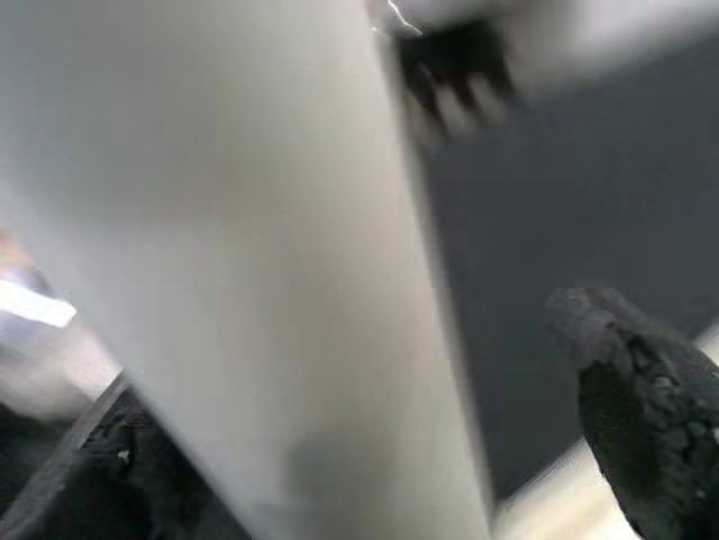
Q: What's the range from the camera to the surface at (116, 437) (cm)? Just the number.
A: 6.5
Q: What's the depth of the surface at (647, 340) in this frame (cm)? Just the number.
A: 6.9
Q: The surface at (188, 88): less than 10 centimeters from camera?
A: Yes.
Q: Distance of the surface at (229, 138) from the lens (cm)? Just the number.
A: 5.1
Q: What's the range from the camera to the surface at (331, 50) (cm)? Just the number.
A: 5.4
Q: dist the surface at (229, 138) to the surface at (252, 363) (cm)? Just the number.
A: 2.9
